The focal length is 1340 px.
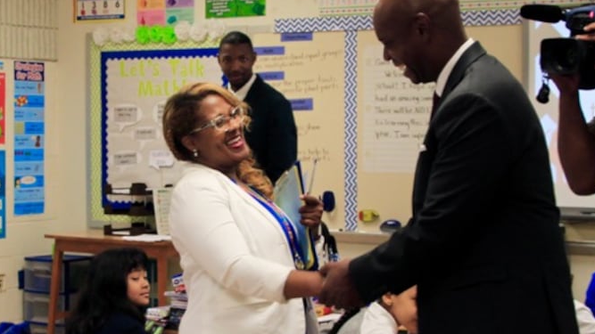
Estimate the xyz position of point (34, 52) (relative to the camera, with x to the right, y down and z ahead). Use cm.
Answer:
(-177, -77, 896)

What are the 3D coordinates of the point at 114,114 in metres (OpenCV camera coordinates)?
(-1.22, -0.35, 8.94)

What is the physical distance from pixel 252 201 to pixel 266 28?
4708 millimetres

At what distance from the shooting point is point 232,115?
3.64m

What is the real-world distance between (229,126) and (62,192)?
5.77 m

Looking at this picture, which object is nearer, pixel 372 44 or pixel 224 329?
pixel 224 329

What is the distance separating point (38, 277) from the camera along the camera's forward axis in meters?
8.79

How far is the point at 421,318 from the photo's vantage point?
291 centimetres

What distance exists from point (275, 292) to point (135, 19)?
5653 mm

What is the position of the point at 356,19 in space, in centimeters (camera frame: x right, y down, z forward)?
(34, -86, 790)

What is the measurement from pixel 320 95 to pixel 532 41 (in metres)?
1.39

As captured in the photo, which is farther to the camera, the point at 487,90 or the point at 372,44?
the point at 372,44

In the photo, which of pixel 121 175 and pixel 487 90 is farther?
pixel 121 175

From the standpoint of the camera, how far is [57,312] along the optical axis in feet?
27.9

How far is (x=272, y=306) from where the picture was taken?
3575 mm

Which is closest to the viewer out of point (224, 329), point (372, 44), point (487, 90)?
point (487, 90)

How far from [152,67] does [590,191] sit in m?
5.55

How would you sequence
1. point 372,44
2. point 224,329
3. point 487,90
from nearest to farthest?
point 487,90
point 224,329
point 372,44

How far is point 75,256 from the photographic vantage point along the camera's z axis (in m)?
8.71

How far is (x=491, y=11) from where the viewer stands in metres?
7.43

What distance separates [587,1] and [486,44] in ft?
2.09

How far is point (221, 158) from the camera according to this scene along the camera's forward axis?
143 inches

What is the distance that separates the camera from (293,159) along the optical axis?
22.2 ft
